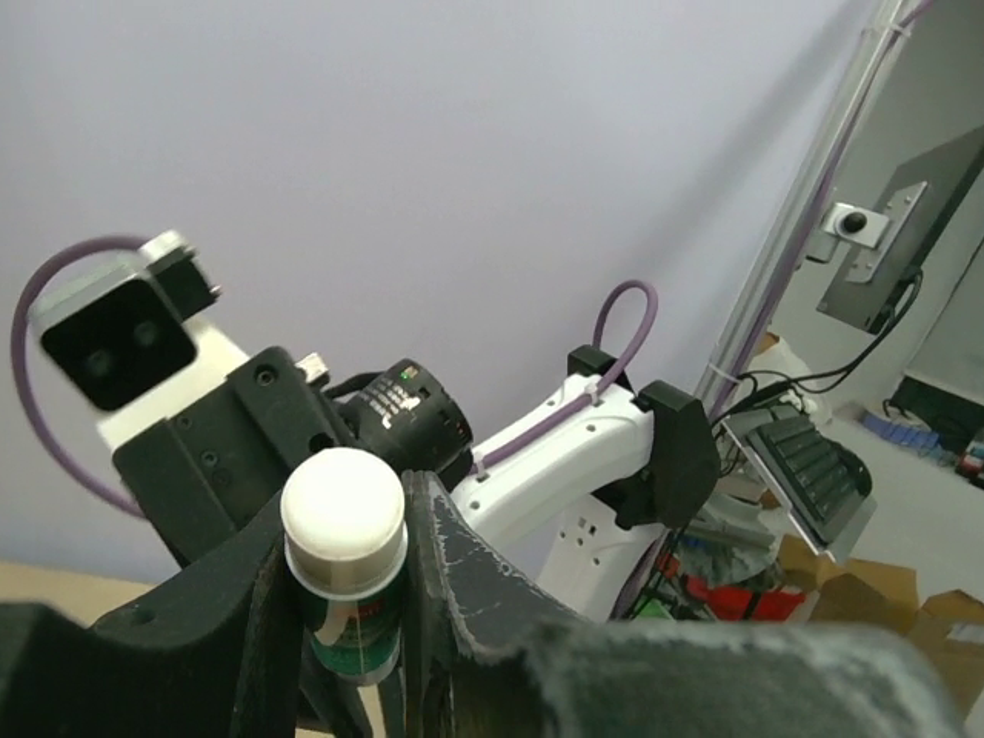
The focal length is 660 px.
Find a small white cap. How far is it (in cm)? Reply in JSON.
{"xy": [345, 498], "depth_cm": 9.7}
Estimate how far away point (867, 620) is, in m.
1.197
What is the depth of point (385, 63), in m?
0.646
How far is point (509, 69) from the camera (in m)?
0.663
